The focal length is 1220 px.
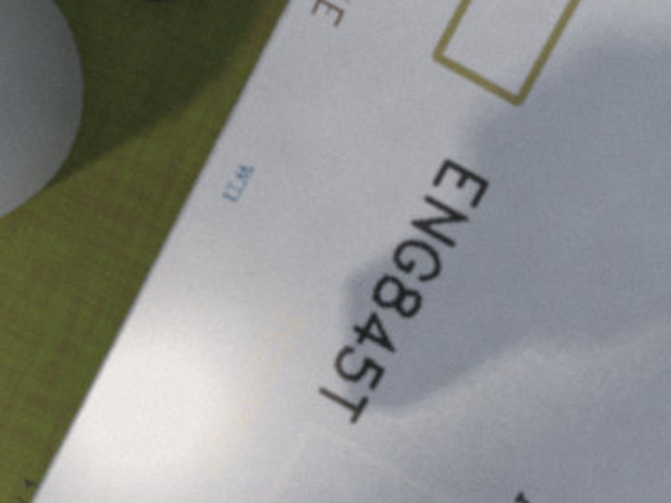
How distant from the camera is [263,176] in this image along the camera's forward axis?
220 millimetres

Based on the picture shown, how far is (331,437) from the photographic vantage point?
225mm

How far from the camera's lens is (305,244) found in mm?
221

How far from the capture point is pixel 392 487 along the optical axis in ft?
0.736

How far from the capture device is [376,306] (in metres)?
0.220

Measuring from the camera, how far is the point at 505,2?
0.210 m

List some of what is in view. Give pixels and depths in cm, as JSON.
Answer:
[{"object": "box", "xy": [526, 274], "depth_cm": 21.5}]

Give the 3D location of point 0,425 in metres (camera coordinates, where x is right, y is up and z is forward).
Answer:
(-0.080, -0.042, 0.299)

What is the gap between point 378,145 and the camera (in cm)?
21.7

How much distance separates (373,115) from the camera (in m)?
0.216
